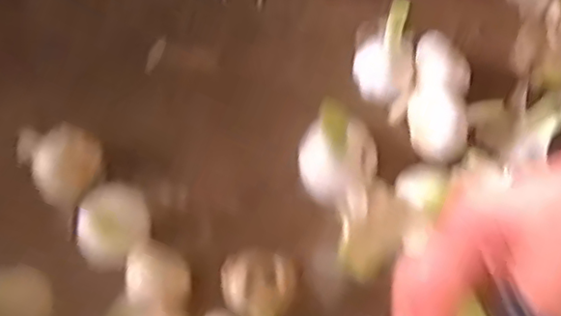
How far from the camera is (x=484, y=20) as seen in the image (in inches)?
18.52

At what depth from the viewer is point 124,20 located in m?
0.502

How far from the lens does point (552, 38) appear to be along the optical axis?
45.9 cm

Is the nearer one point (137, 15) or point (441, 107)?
point (441, 107)

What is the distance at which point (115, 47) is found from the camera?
0.500 m

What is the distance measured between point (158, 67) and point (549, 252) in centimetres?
31.6

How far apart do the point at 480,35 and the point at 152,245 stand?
0.921ft

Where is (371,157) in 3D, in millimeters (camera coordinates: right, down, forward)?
(60, -1, 419)

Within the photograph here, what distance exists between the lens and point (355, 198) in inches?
16.20

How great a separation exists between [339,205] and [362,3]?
0.165 meters

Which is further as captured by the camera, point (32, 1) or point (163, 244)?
point (32, 1)

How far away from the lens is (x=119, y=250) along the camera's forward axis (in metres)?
0.409

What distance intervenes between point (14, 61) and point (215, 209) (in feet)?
0.624

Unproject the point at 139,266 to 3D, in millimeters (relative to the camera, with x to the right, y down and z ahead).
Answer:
(-85, 66, 408)

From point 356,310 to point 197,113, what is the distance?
17.5 cm

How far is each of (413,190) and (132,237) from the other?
17.9 centimetres

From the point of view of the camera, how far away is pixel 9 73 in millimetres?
488

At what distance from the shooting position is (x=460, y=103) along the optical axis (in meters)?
0.420

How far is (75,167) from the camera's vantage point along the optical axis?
42.5 cm

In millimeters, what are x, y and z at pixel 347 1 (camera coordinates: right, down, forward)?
(51, -120, 484)
